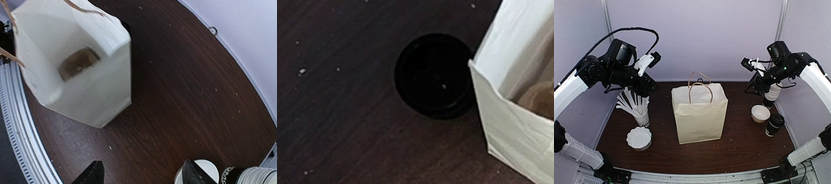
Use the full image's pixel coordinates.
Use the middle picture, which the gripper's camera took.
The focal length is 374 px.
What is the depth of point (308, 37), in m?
0.526
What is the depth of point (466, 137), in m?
0.426
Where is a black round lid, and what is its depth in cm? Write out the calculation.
Position in the image: (436, 76)
Edge pixels: (430, 33), (436, 119)
Apparent span = sqrt((436 - 430)**2 + (119 - 33)**2) = 86 px
Physical span ~ 9.3 cm
Depth = focal length * physical span / apparent span = 374 * 9.3 / 86 = 40.4 cm
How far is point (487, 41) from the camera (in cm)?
18.4
